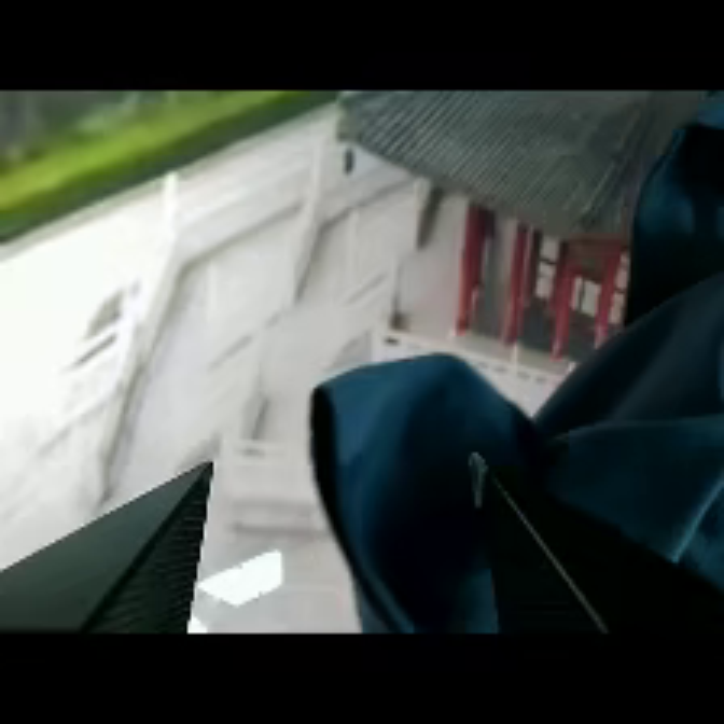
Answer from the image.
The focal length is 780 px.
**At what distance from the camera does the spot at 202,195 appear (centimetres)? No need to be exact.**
About 20 cm.

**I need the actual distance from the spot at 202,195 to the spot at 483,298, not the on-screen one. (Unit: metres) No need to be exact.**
~0.12 m

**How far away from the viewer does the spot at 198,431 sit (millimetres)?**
Roughly 224 mm from the viewpoint.

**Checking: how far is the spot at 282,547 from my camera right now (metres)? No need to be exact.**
Depth: 0.25 m.

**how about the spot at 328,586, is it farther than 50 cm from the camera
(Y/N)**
N.

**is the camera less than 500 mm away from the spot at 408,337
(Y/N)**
Y.

